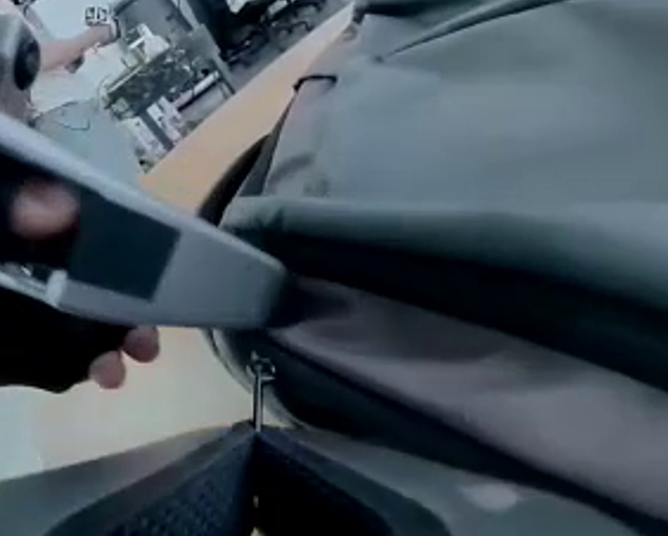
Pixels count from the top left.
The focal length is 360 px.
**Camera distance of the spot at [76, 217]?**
roughly 0.073 metres

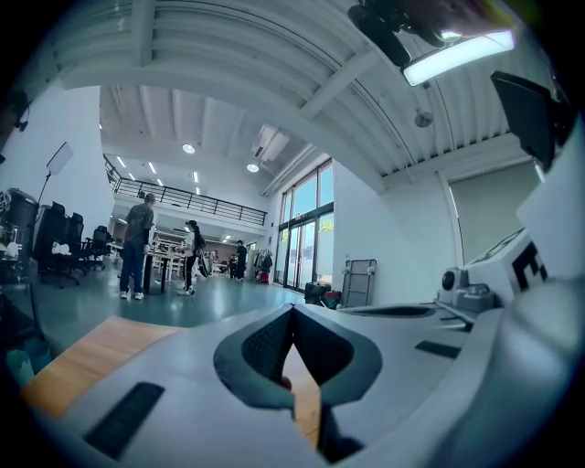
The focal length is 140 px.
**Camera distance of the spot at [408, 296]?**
roughly 1.606 metres

